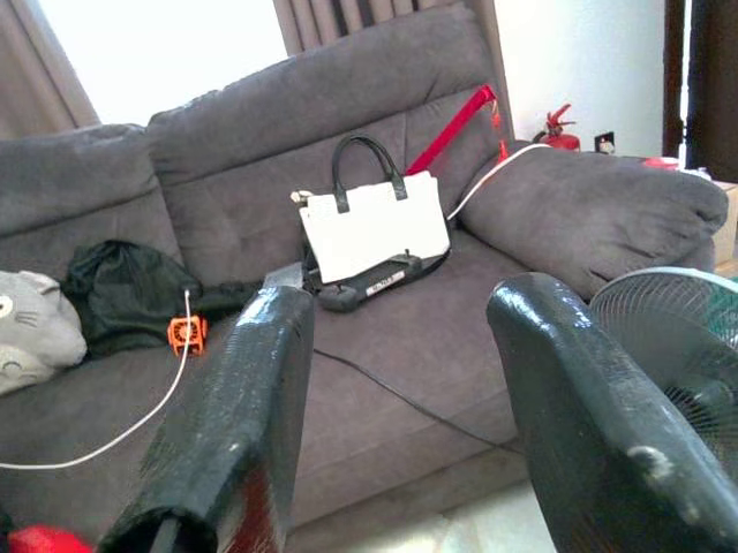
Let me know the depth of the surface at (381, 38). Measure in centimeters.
approximately 109.8 cm

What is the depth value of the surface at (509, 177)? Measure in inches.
approximately 39.5 in

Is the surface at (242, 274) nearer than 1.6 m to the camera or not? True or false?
true

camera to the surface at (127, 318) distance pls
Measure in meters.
approximately 0.966 m

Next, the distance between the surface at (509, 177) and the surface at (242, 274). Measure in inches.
approximately 24.8 in

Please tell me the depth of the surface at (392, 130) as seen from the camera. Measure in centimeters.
approximately 110.8 cm

